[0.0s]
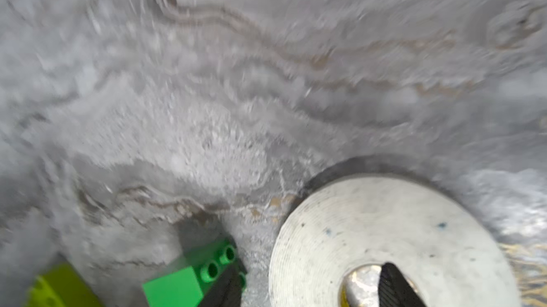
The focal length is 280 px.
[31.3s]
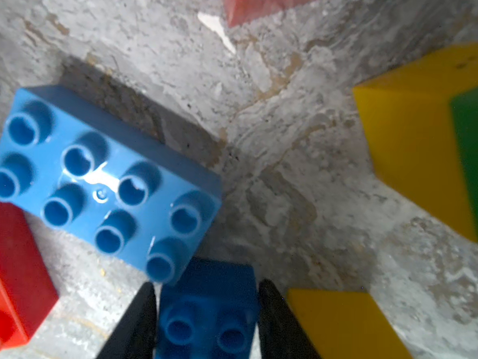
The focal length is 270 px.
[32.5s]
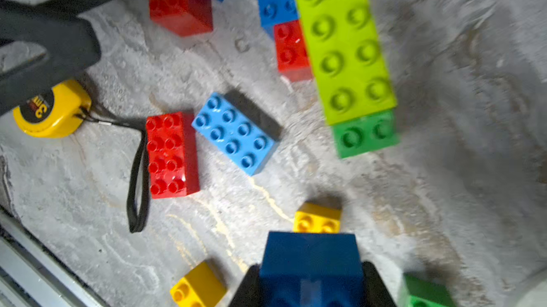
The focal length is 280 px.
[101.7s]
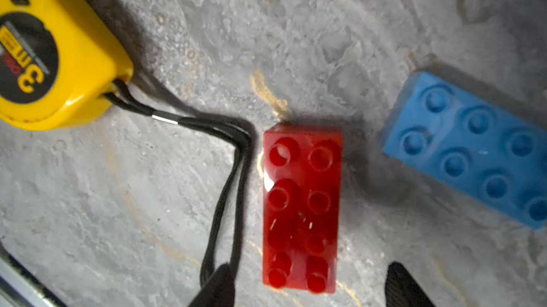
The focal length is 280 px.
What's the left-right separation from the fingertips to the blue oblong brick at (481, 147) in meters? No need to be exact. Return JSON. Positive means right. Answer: {"right_m": 0.06}
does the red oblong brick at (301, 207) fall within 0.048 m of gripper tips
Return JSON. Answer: {"answer": true}
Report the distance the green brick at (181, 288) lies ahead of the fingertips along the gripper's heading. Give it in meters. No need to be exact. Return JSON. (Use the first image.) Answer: {"answer_m": 0.03}
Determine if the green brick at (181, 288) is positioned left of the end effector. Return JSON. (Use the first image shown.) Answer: {"answer": true}
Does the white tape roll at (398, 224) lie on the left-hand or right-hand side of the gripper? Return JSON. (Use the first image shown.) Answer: {"answer": "right"}
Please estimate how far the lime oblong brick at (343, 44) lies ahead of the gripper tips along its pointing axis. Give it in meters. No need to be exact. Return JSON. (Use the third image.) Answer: {"answer_m": 0.07}
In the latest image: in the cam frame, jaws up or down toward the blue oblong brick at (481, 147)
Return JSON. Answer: {"answer": "up"}
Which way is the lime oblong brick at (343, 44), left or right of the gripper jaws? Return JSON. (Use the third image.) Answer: {"answer": "right"}
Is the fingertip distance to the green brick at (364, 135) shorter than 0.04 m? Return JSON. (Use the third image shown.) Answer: {"answer": false}
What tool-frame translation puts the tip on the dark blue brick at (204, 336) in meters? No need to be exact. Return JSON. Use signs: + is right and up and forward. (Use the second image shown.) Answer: {"right_m": 0.00, "up_m": 0.00, "forward_m": -0.01}
